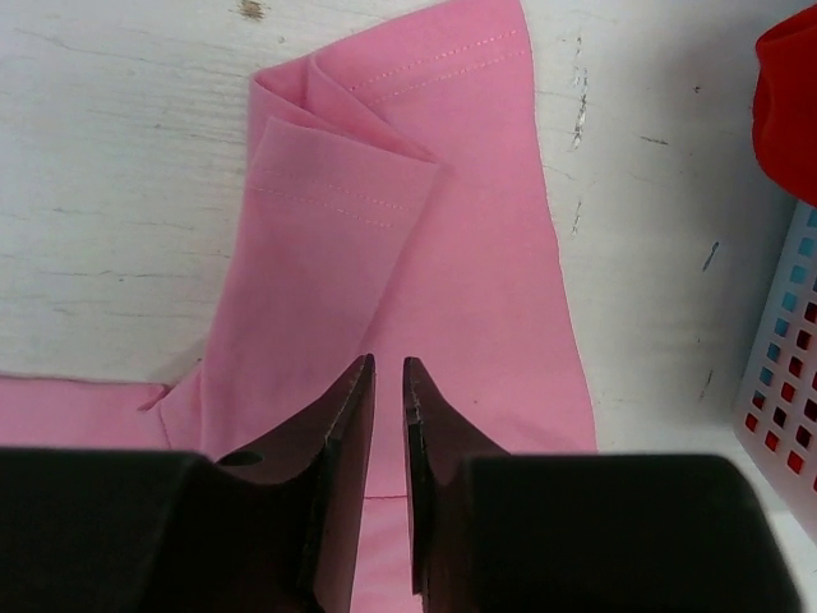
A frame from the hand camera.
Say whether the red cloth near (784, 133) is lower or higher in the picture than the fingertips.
Higher.
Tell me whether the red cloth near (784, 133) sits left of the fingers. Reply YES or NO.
NO.
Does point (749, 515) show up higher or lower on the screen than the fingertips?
Lower.
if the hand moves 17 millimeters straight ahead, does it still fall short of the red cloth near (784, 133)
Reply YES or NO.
YES.
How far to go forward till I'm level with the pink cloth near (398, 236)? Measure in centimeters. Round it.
5 centimeters.
